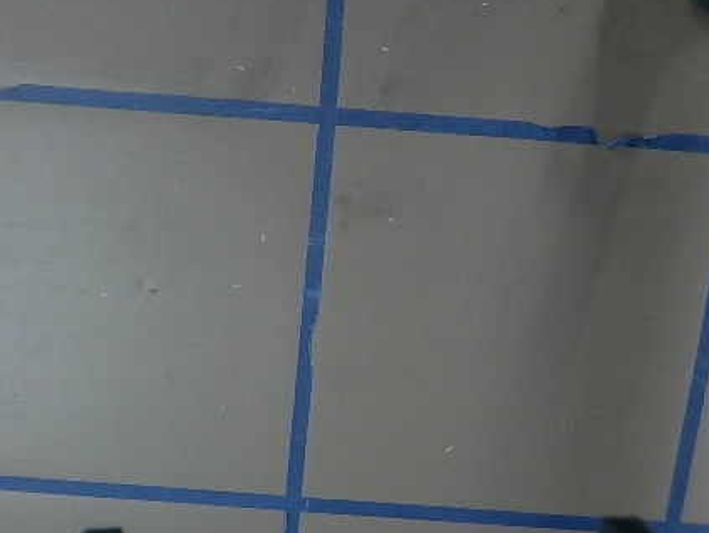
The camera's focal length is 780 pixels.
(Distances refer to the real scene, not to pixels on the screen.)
Q: Compute the norm of the vector from the spot at 445,510 to the spot at 424,304.
A: about 13.4 cm
Q: Could you estimate how far the spot at 245,285 is from the camera?
A: about 45.3 cm
Q: depth of the spot at 302,262
A: about 45.2 cm
Q: How far apart, point to point, are the spot at 302,262 and the spot at 423,510?
A: about 17.5 cm
Q: Any idea how far the spot at 656,198 is from the spot at 245,285?
A: about 24.1 cm
